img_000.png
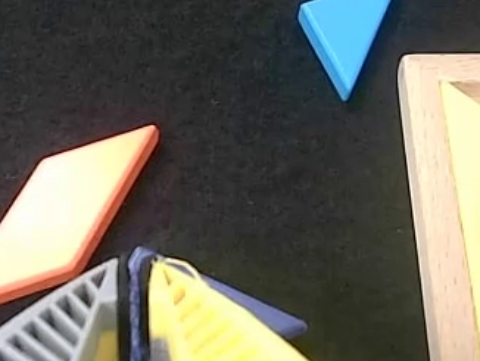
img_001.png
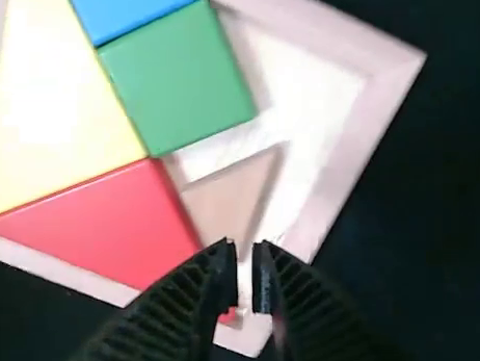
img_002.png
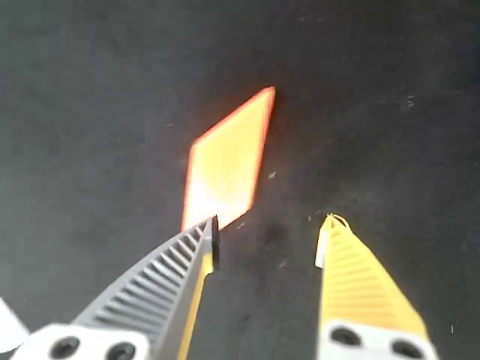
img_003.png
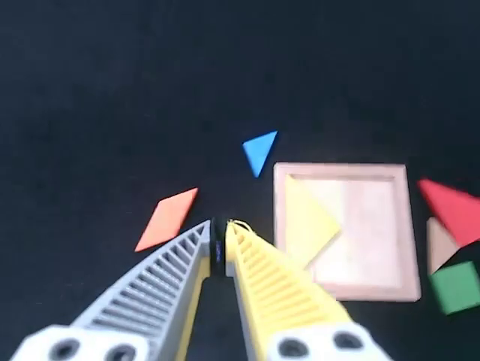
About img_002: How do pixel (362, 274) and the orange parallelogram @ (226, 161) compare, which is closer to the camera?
pixel (362, 274)
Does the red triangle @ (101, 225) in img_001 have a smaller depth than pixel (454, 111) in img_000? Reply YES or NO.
YES
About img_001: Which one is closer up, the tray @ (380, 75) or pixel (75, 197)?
the tray @ (380, 75)
